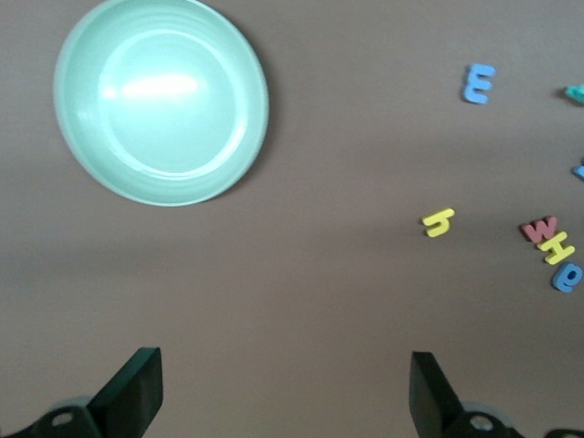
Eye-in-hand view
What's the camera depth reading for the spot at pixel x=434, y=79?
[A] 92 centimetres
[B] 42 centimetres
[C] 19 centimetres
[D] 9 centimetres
B
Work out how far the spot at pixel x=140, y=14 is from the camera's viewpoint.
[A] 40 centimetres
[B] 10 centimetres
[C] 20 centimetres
A
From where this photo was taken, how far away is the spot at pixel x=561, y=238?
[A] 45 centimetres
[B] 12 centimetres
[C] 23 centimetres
A
